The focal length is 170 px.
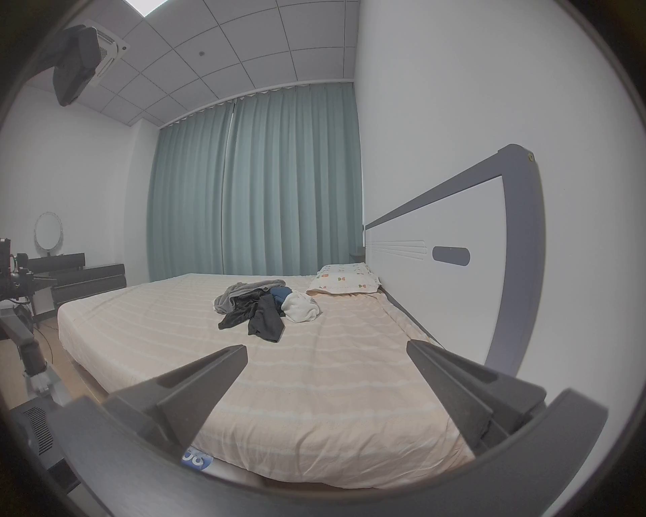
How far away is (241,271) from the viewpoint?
6.622ft

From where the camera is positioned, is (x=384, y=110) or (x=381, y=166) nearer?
(x=384, y=110)

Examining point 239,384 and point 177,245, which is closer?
point 239,384

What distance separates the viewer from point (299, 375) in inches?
14.17

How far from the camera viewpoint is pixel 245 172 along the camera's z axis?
1914 millimetres

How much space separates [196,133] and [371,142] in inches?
101.86

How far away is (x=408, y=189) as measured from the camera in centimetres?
62.3

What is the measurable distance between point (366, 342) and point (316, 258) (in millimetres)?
1496

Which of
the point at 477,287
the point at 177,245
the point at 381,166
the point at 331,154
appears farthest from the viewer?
the point at 177,245

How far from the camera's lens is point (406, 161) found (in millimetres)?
620

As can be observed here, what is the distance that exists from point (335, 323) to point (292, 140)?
2100 millimetres

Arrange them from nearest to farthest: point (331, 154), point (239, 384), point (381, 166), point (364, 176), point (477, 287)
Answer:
1. point (477, 287)
2. point (239, 384)
3. point (381, 166)
4. point (364, 176)
5. point (331, 154)

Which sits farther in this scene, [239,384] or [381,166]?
[381,166]

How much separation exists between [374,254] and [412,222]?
24.79 inches

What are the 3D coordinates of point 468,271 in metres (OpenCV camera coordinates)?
(0.312, 0.026, 0.307)

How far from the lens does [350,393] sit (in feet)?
0.97

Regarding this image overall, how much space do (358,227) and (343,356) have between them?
167.1 centimetres

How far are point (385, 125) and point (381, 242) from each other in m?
0.71

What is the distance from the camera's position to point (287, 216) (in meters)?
1.93

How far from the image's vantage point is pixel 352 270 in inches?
49.69

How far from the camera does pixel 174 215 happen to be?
201.9 cm

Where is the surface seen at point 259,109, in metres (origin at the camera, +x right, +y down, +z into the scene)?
(-0.853, -2.028, 1.827)

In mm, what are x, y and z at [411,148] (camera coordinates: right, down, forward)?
(344, -427, 562)
